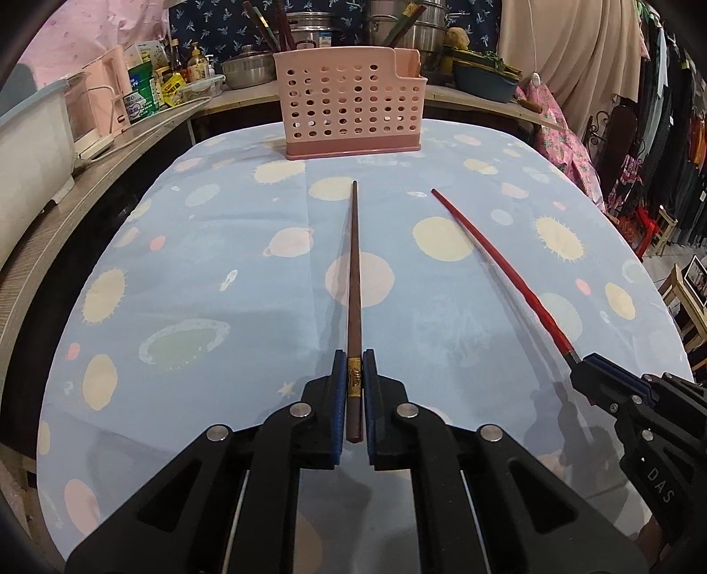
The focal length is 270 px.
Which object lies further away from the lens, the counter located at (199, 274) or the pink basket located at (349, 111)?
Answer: pink basket
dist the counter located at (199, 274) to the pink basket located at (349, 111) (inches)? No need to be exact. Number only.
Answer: 10
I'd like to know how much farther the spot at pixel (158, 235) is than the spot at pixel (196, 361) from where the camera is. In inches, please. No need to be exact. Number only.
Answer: 3
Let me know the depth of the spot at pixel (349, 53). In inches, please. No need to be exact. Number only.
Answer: 9
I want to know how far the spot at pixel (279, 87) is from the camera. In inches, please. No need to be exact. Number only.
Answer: 10
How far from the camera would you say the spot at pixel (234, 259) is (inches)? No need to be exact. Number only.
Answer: 8
